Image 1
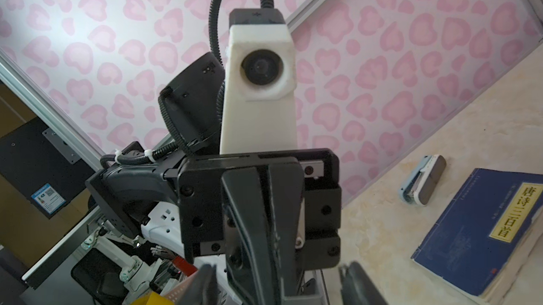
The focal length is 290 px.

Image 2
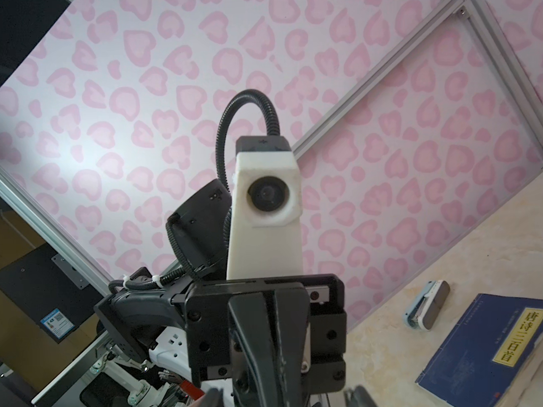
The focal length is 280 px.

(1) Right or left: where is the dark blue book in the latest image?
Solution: Right.
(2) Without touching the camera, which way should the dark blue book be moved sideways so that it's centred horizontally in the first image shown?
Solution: Left.
